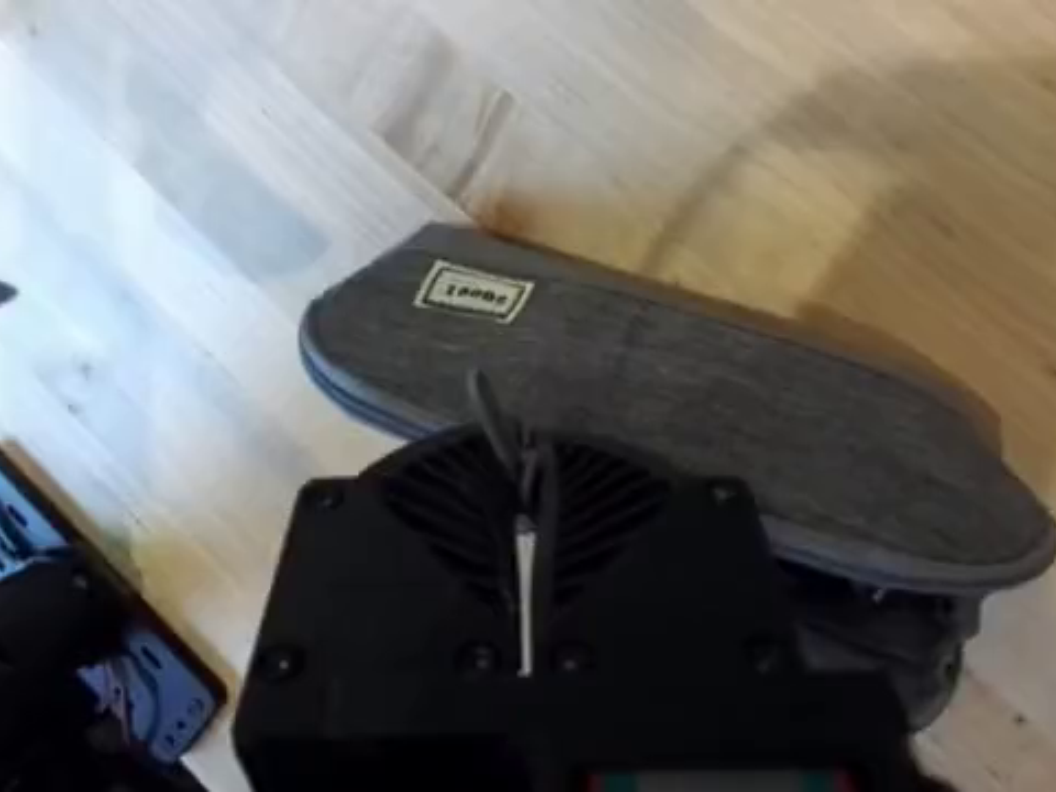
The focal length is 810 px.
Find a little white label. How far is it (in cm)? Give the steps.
Pixel: (460, 289)
Edges: (424, 282), (522, 306)
Size in pixels = sqrt((522 - 424)^2 + (306 - 282)^2) = 101 px
True size: about 3.5 cm
Distance from the camera = focal length * true size / size in pixels = 810 * 3.5 / 101 = 28.1 cm
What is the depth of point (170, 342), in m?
0.390
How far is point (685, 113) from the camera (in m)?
0.278
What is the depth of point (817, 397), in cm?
23.7
